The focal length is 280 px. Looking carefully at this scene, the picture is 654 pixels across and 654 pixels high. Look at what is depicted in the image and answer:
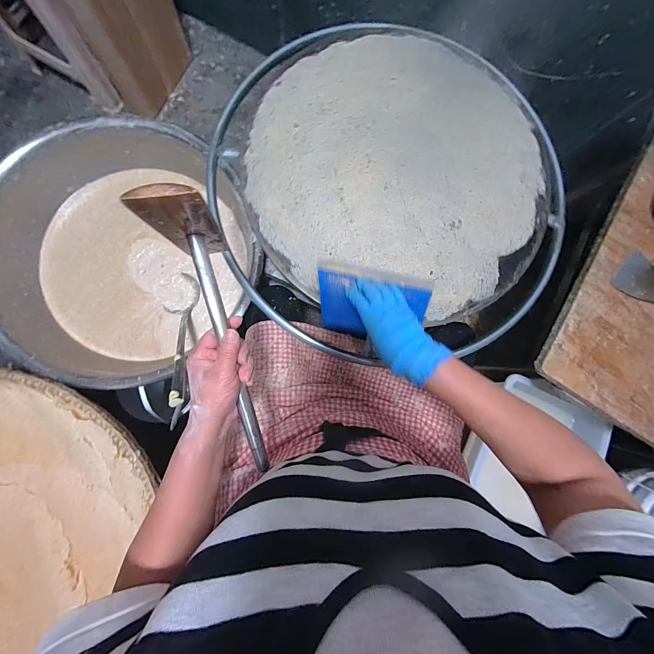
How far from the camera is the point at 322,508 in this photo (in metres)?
0.239

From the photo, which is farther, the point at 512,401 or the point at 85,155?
the point at 85,155

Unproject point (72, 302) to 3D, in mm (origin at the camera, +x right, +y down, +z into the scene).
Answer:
(-628, -60, 698)

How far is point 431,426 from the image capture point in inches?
20.91

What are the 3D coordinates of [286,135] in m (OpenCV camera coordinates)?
(-0.073, -0.345, 0.511)

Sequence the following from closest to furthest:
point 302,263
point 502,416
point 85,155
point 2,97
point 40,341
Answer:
point 502,416
point 302,263
point 40,341
point 85,155
point 2,97

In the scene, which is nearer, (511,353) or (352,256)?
(352,256)

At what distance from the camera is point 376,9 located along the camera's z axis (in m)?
0.819

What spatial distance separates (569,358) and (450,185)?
0.398 metres

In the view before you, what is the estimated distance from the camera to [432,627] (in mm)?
162

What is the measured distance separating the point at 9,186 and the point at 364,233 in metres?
0.780

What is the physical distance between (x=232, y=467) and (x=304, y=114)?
2.024 ft

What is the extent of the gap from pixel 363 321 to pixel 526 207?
1.371 feet

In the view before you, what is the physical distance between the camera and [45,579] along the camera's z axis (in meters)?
0.572

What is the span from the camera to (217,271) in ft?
2.429

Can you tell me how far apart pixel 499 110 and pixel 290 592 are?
0.786m

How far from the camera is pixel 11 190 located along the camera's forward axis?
0.623 metres

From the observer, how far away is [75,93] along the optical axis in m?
1.024

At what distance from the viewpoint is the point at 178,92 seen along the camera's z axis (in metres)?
1.061

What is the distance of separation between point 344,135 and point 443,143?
0.189m

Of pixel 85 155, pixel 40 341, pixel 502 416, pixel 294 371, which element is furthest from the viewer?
pixel 85 155

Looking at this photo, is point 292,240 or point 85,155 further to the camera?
point 85,155

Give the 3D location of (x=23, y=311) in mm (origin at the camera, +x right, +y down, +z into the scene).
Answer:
(-685, -36, 639)
